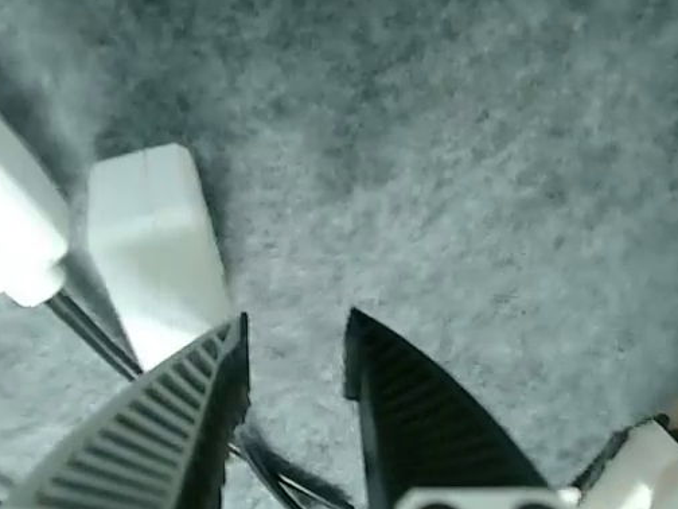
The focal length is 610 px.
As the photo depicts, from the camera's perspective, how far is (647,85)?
154 millimetres

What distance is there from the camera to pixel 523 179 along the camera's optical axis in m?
0.159

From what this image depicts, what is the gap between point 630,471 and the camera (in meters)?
0.220

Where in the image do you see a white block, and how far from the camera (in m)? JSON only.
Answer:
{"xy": [155, 251], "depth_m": 0.107}

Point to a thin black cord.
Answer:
(97, 329)

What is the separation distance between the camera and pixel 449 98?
14.2 centimetres

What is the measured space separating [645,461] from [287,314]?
0.142m

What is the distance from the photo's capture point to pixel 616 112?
0.156 m

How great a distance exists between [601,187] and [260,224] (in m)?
0.093

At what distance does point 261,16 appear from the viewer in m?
0.122

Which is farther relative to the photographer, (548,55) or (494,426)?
(548,55)

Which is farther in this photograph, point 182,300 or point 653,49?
point 653,49

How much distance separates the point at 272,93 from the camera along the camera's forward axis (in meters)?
0.131

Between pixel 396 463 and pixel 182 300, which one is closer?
pixel 396 463

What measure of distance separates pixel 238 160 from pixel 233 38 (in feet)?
0.088

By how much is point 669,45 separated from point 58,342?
166mm

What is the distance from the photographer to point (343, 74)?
0.435ft

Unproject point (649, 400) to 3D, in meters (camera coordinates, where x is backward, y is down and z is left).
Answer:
(-0.218, 0.050, -0.107)

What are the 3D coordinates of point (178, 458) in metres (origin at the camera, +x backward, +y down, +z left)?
(-0.087, 0.029, 0.023)
